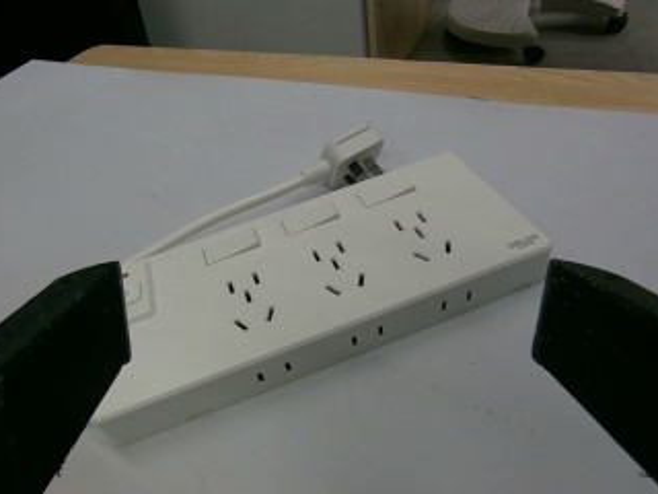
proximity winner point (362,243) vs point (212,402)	Point (212,402)
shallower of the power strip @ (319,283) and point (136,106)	The power strip @ (319,283)
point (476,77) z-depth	0.403 m
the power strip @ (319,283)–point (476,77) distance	0.290 m
